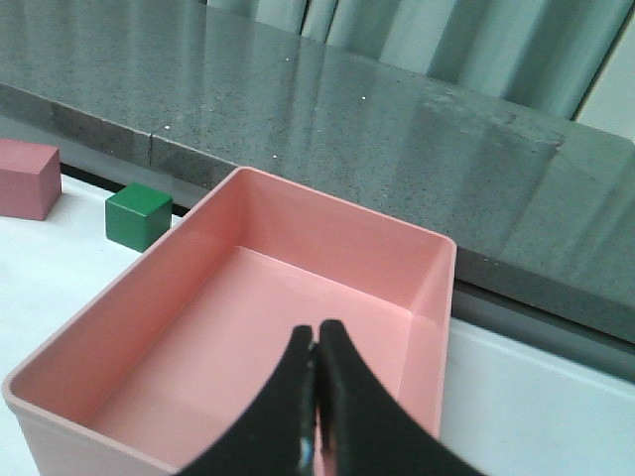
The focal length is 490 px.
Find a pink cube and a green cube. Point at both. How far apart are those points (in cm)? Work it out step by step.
Pink cube: at (30, 166), depth ≈ 50.6 cm
Green cube: at (137, 210), depth ≈ 50.4 cm
Offset in the image plane ≈ 11.9 cm
Depth offset = 50.6 - 50.4 = 0.2 cm
Distance = √(offset in the image plane² + depth offset²) = √(11.9² + 0.2²) = 11.9 cm
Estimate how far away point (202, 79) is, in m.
0.718
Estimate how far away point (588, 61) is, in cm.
97.9
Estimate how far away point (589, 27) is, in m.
0.952
